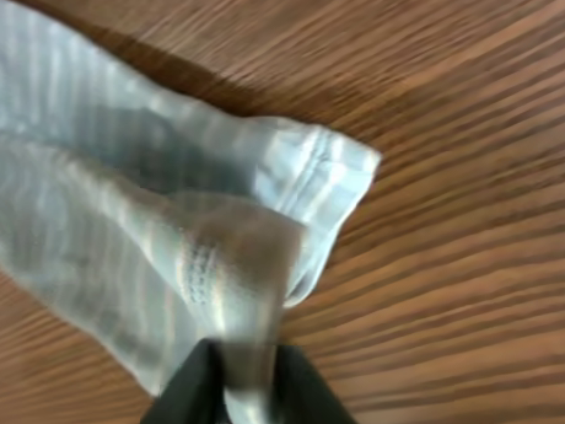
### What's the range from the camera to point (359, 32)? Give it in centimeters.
11.6

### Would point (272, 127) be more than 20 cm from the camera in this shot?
nope

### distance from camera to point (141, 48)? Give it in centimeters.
13.4

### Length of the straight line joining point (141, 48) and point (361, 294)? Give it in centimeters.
12.2

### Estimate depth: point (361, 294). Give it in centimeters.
16.0

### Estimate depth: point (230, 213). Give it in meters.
0.123

